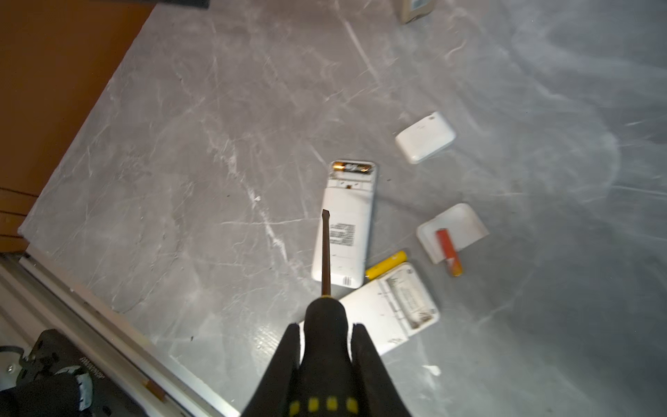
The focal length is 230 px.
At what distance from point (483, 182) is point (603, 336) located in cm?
14.5

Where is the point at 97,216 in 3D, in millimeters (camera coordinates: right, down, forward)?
(-348, 21, 357)

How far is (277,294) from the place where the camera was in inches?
10.26

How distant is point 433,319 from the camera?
0.686ft

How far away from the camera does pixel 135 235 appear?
0.329 meters

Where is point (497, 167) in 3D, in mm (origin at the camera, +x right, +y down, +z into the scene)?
(177, -33, 240)

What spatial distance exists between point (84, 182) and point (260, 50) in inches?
13.83

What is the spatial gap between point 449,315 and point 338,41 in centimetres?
34.7

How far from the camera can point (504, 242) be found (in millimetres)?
222

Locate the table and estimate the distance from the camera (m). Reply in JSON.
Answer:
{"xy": [181, 162], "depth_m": 0.344}

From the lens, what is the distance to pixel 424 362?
8.37 inches

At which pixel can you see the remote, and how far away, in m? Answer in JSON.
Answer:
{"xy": [348, 202], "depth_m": 0.251}

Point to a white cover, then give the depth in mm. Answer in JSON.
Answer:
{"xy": [459, 223], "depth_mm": 232}

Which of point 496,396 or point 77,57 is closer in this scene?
point 496,396

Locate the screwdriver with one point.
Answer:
[326,253]

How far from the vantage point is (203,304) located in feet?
0.912

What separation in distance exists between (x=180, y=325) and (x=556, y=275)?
0.392 meters

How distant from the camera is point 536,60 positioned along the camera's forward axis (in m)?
0.260

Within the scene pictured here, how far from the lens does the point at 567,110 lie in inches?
9.41

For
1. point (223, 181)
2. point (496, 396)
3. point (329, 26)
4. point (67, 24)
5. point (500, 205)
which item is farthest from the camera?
point (67, 24)

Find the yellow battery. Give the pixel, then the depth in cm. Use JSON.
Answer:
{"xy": [386, 264], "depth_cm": 23.4}

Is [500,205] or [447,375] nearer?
[447,375]

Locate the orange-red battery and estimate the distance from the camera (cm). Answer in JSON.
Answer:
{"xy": [448, 251], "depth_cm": 22.3}
